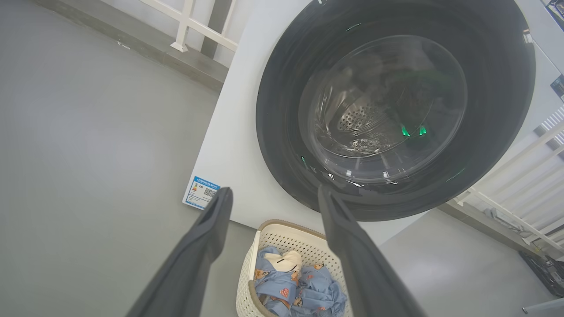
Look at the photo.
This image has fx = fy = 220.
[INFO] the spot at pixel (431, 300) z distance from camera: 76.7 cm
[INFO] the spot at pixel (183, 204) vs the spot at pixel (317, 303) nearer: The spot at pixel (317, 303)
[INFO] sensor-to-spot at pixel (235, 240) distance: 57.6 cm
[INFO] depth of the spot at pixel (52, 39): 80.4 cm
[INFO] the spot at pixel (368, 223) or the spot at pixel (431, 257) in front: The spot at pixel (368, 223)
